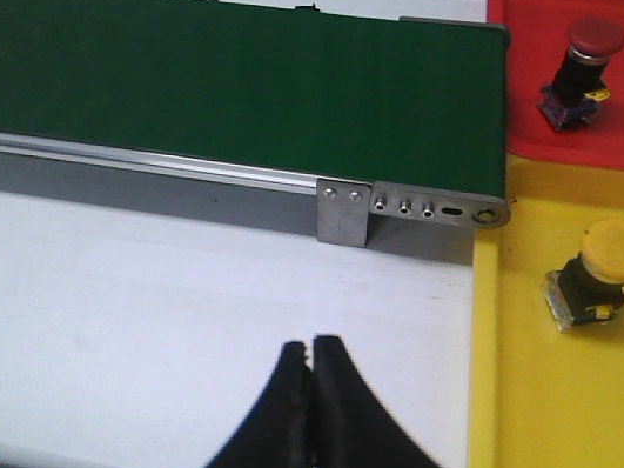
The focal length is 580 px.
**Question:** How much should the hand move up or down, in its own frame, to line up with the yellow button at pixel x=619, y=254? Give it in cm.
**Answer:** 4.9 down

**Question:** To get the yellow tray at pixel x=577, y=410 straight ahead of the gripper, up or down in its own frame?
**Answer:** down

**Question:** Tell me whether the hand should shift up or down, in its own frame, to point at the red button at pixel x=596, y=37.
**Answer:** up

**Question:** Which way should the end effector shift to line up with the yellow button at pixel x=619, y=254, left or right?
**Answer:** right

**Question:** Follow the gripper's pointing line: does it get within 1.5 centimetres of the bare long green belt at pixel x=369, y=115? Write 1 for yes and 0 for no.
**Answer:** 0

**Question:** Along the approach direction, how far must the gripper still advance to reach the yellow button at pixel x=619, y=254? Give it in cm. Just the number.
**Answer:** 18.2

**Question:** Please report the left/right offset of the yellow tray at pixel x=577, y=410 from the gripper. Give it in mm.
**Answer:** 150 to the right

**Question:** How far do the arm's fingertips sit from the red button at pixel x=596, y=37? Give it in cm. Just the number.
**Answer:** 37.3

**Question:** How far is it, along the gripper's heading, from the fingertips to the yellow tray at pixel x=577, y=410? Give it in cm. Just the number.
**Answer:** 17.9

